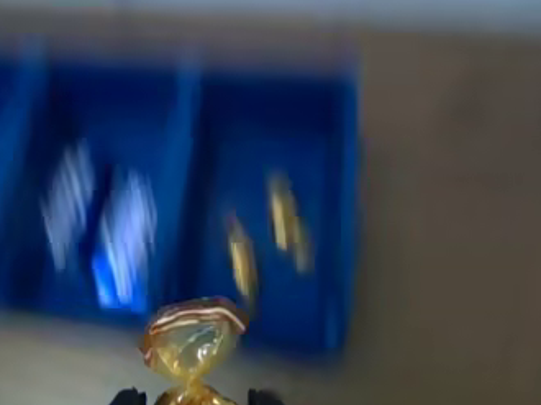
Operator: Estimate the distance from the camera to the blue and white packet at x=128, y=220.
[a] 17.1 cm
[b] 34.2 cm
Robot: b
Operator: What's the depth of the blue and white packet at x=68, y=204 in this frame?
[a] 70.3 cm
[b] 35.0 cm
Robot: b
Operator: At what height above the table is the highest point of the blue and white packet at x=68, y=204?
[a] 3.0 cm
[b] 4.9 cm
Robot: a
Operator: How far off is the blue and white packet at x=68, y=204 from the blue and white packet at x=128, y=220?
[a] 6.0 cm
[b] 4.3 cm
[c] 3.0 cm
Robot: b
